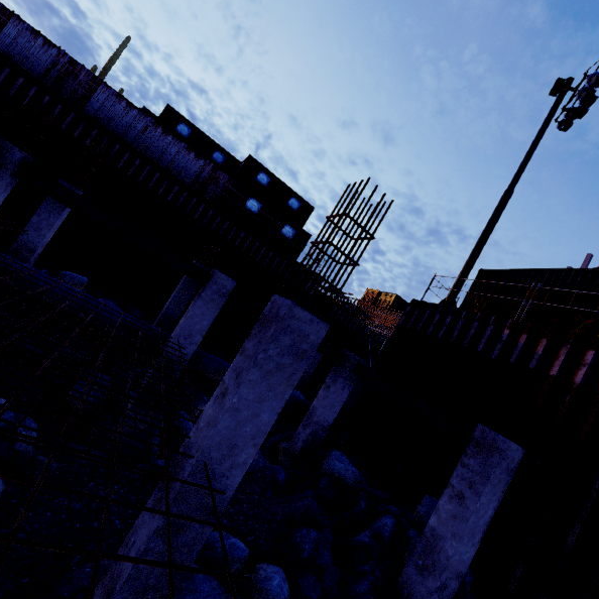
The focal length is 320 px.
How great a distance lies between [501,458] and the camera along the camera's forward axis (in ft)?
18.8

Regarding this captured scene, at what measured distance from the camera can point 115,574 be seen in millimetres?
3633

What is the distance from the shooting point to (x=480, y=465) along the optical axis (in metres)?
5.91

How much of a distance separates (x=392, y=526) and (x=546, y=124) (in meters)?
15.9

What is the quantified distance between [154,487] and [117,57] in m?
32.0

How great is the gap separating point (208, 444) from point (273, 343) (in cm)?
128

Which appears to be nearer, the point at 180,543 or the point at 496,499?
the point at 180,543

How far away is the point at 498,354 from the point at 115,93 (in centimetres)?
2093

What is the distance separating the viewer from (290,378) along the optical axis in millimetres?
3799

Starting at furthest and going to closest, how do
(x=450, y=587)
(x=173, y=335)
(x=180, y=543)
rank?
(x=173, y=335), (x=450, y=587), (x=180, y=543)

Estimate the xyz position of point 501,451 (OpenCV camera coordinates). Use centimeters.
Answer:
(358, 269, 576)

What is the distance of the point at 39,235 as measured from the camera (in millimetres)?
10609

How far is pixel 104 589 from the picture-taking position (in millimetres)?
3659

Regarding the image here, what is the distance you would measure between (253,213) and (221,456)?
18.4 metres

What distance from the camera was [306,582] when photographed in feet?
19.5

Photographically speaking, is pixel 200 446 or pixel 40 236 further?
pixel 40 236

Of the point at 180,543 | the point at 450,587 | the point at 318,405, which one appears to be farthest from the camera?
the point at 318,405

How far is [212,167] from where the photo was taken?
1903 centimetres

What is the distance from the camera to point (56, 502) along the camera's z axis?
17.7 feet

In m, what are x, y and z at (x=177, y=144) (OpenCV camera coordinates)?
(-6.89, -8.76, 18.11)

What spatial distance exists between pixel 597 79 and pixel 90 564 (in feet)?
66.4

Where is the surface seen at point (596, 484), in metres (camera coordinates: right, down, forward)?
(5.83, 3.63, 6.39)

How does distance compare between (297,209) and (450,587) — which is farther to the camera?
(297,209)
